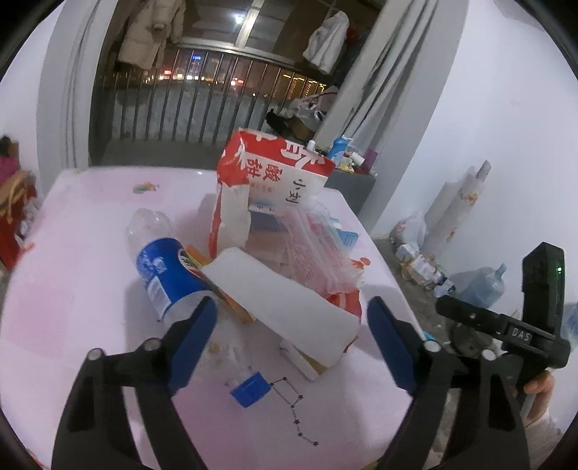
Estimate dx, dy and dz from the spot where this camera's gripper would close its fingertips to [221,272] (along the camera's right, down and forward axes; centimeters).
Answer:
(-5.9, -0.9, 5.9)

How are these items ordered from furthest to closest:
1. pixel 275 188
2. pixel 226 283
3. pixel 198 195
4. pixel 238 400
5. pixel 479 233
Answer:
1. pixel 479 233
2. pixel 198 195
3. pixel 275 188
4. pixel 226 283
5. pixel 238 400

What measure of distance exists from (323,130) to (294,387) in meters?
1.398

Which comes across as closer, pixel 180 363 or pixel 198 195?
pixel 180 363

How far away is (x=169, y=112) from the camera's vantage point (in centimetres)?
166.6

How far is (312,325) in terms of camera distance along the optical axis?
178 millimetres

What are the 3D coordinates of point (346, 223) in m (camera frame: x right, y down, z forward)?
(0.135, -0.046, 0.511)

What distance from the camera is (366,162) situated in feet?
4.150

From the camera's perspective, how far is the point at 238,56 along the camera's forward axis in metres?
1.508

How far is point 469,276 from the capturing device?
1.224 m

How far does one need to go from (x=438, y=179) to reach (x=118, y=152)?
2636mm

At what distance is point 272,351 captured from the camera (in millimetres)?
226

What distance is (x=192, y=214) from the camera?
36.4 cm

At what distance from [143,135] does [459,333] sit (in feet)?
9.766

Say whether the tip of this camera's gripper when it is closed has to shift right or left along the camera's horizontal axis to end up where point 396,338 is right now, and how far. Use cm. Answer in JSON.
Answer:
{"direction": "right", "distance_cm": 4.2}

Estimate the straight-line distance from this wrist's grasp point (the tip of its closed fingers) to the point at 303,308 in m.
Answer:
0.057

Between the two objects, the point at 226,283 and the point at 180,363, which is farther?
the point at 226,283

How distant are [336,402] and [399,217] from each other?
5.087 feet

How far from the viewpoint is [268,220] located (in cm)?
26.8

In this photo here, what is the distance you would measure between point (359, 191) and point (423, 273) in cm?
67.2

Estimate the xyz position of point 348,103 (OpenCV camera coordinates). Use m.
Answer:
(0.379, -0.882, 1.173)

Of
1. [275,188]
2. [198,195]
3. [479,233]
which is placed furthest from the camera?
[479,233]

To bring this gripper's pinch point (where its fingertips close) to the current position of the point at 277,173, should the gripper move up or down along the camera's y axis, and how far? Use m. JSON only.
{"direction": "up", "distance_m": 0.121}

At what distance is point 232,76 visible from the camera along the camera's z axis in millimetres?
1644

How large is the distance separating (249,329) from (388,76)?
5.373 feet

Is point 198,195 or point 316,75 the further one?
point 316,75

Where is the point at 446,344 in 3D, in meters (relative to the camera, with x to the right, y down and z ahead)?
(0.875, 0.559, 0.915)
